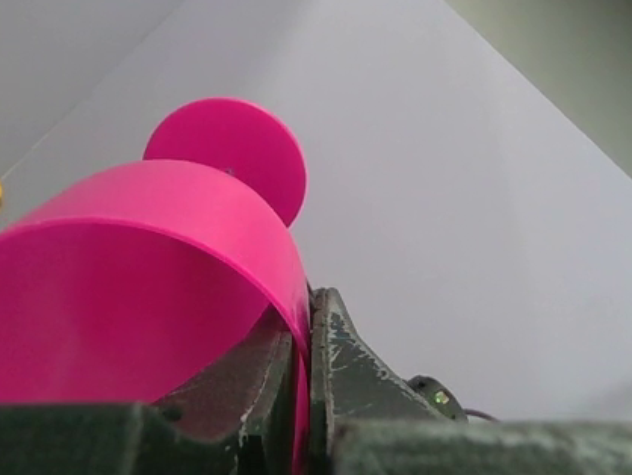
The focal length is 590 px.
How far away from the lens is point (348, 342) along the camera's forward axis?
105mm

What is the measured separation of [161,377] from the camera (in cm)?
17.6

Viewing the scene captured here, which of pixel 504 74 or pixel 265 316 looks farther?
pixel 504 74

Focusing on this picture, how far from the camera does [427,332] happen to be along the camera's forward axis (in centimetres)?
87.9

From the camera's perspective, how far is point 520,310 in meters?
0.866

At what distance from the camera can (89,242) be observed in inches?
6.46

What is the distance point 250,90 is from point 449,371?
1.764ft

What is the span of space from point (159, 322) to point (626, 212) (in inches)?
33.76

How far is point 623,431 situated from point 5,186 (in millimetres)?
1112

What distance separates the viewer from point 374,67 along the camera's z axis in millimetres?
924

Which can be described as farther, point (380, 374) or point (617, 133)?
point (617, 133)

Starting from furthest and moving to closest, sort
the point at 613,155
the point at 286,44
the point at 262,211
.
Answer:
the point at 613,155 → the point at 286,44 → the point at 262,211

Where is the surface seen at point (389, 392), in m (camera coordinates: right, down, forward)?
(0.010, 0.022, 0.083)

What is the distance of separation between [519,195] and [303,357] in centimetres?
84.8

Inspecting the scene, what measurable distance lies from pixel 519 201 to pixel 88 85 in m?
0.724

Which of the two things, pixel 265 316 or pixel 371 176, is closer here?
pixel 265 316

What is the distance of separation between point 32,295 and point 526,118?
86.1 centimetres

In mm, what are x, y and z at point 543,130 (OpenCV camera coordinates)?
(353, -165, 886)

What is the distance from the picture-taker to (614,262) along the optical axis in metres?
0.858

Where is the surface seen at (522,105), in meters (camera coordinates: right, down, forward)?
(0.322, -0.206, 0.892)

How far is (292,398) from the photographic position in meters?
0.082

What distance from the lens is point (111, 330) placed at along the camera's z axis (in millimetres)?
172

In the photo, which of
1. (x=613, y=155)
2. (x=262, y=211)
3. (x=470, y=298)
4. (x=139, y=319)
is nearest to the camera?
(x=262, y=211)
